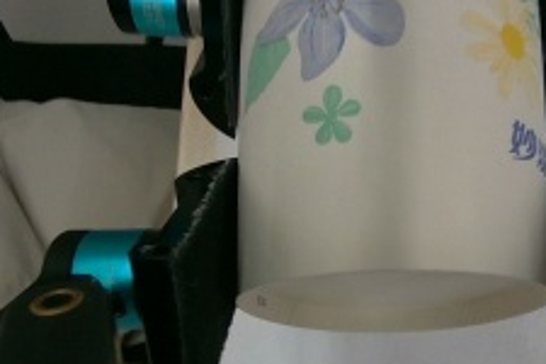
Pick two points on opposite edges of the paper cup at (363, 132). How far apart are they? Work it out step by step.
Real size ≈ 4.8 cm
Edge pixels: (239, 132), (544, 132)
Size in pixels = 544 - 239 = 305 px
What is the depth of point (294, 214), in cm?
7.2
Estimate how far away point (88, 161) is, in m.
0.36
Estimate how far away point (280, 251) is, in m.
0.07
